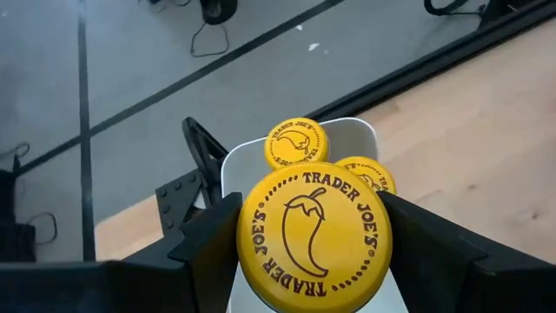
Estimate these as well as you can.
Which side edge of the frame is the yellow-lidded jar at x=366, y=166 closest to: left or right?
right
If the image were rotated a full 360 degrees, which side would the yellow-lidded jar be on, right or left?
right
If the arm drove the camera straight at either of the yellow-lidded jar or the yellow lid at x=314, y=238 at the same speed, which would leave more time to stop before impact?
the yellow-lidded jar
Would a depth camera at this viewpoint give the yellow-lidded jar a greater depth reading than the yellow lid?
yes
